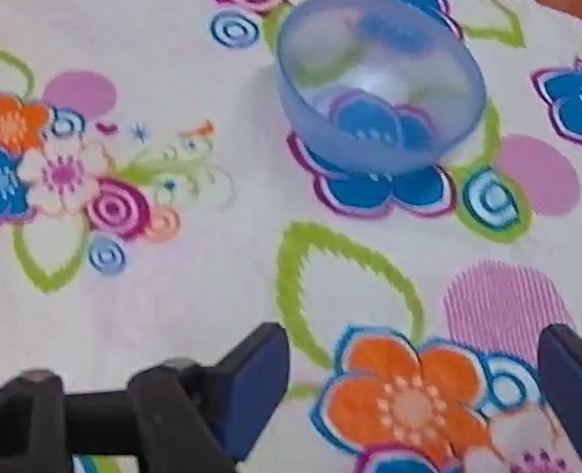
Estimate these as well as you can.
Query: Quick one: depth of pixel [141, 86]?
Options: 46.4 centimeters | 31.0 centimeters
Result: 31.0 centimeters
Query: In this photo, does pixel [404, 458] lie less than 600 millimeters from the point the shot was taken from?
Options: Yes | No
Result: Yes
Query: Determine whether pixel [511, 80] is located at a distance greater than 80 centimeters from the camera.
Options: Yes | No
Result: No
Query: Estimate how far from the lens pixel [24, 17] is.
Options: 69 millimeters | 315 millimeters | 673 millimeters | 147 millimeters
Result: 315 millimeters
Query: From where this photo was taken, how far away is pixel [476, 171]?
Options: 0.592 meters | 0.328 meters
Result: 0.328 meters
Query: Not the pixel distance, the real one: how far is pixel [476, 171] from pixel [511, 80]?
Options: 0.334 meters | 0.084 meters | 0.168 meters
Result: 0.084 meters
